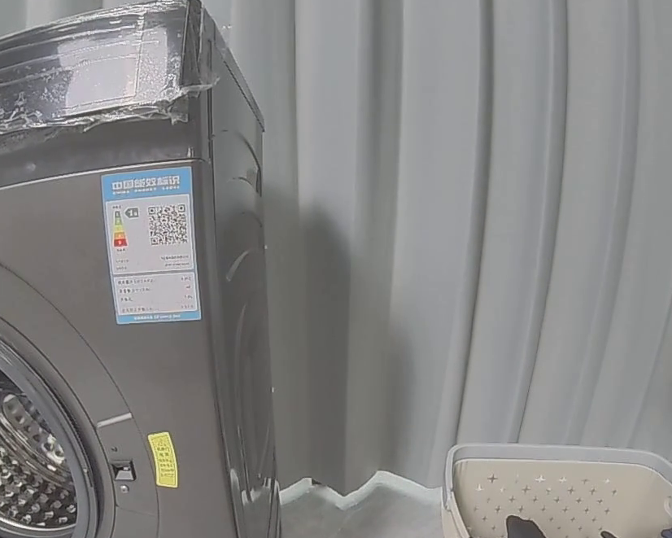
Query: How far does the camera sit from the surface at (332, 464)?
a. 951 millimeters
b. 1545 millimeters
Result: a.
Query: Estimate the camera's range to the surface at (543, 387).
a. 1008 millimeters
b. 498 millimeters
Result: a.
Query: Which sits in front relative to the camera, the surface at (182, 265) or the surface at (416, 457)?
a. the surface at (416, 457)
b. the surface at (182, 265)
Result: b.
